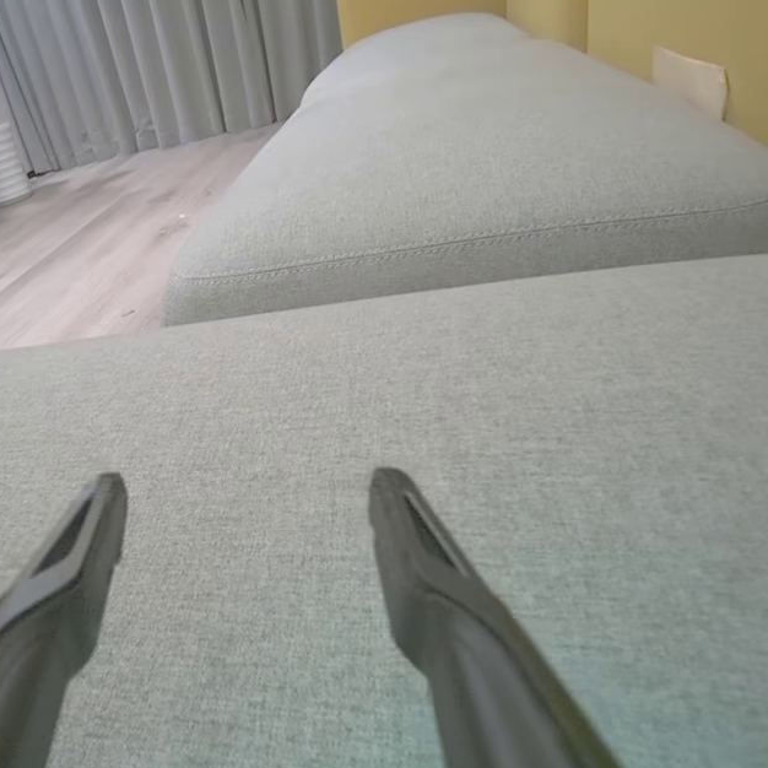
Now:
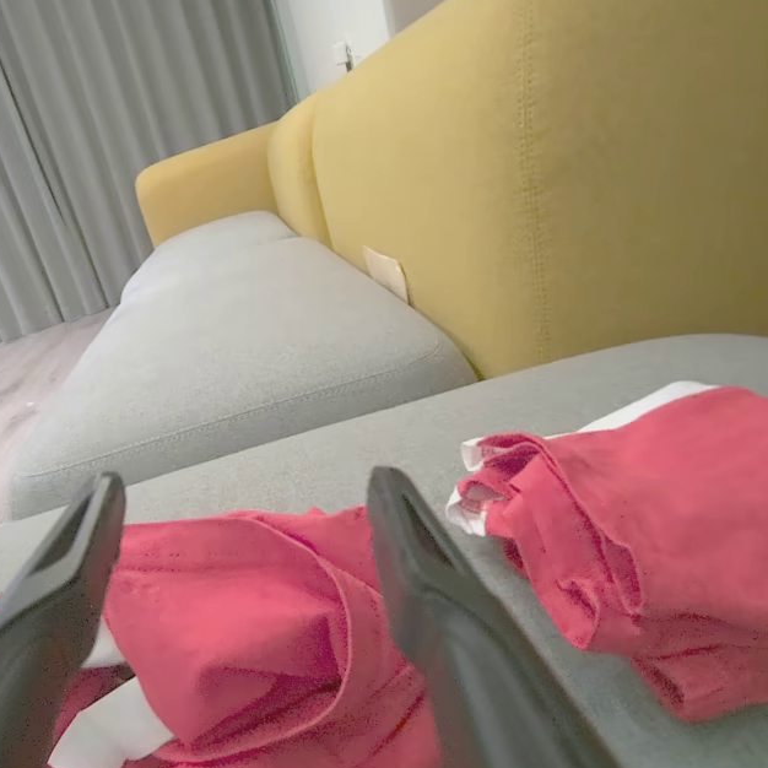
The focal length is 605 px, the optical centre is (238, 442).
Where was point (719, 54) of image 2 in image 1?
out of view
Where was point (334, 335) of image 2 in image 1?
[632, 148]
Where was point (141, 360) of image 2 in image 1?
[343, 154]
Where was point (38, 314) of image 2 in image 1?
[200, 121]
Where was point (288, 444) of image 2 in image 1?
[608, 277]
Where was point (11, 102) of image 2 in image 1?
out of view
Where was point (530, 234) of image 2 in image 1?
out of view
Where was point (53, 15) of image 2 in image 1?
out of view
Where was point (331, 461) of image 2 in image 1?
[708, 312]
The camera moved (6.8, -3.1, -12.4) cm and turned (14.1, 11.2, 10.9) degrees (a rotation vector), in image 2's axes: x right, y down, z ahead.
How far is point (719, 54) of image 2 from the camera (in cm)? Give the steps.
In image 1: out of view, so can't triangulate
Depth ≈ 45.9 cm
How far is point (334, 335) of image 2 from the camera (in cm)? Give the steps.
In image 1: (632, 148)
Lens distortion: too large to triangulate
Depth ≈ 71.8 cm
